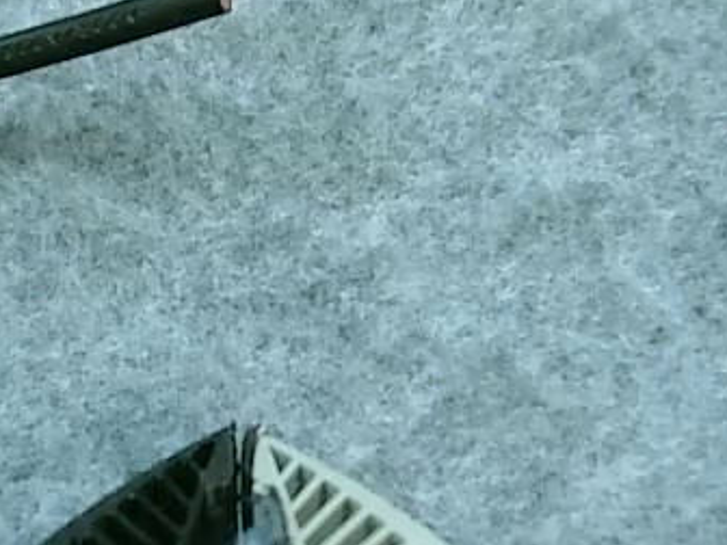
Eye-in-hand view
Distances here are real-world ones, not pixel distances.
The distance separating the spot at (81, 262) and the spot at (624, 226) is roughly 3 in.
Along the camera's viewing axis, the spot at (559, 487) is 6 in out.
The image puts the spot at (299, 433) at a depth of 6 in.
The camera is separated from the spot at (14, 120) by 6 in.
